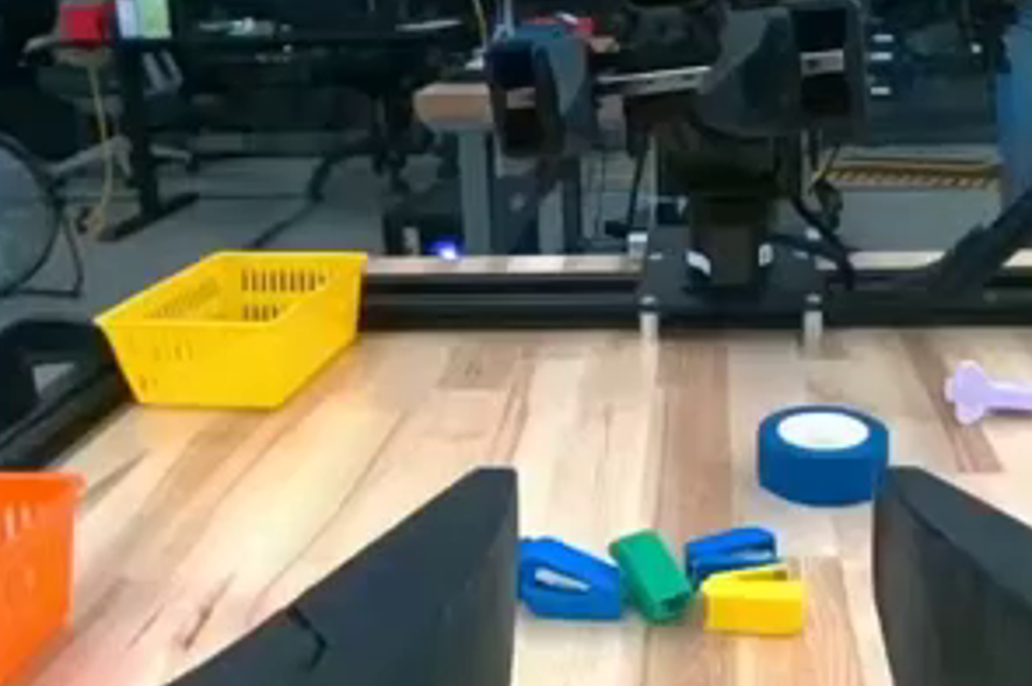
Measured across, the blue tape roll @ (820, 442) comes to 5.7 cm.
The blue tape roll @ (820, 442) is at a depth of 52.9 cm.
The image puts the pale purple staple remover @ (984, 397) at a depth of 62.0 cm.
